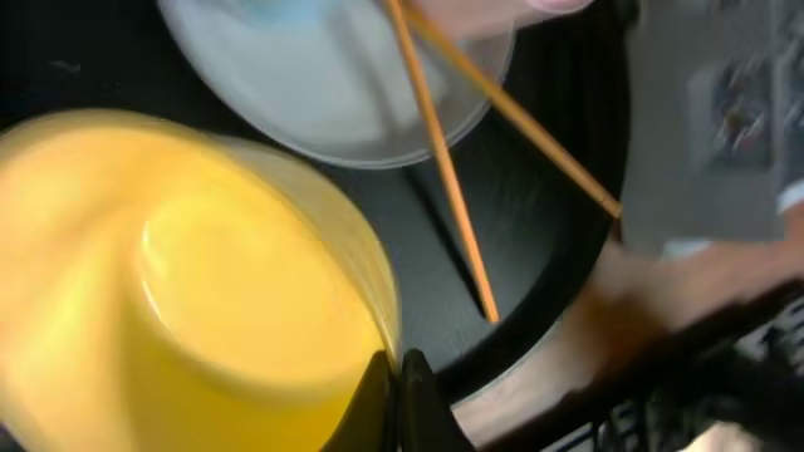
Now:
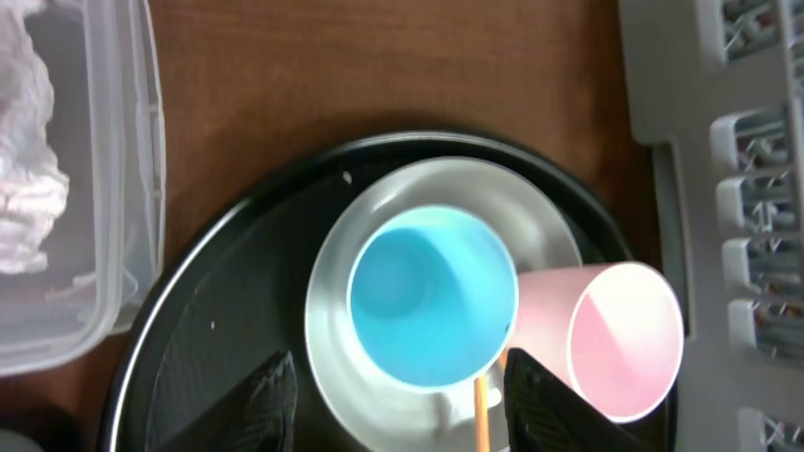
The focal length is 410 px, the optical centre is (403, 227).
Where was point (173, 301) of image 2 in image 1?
out of view
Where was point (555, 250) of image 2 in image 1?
out of view
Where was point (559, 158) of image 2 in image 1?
out of view
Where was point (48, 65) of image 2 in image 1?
out of view
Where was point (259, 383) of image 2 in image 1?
on the gripper
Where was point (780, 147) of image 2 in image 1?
out of view
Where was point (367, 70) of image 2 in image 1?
out of view
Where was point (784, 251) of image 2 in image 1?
out of view
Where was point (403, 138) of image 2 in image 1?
out of view
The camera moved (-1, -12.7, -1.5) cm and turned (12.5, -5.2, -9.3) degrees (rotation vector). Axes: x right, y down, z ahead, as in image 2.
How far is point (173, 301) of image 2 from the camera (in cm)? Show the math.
Same point in image 1: out of view, so can't triangulate
Estimated depth ≈ 21.2 cm
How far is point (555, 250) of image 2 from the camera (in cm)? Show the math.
Same point in image 1: out of view, so can't triangulate
Estimated depth ≈ 28.3 cm
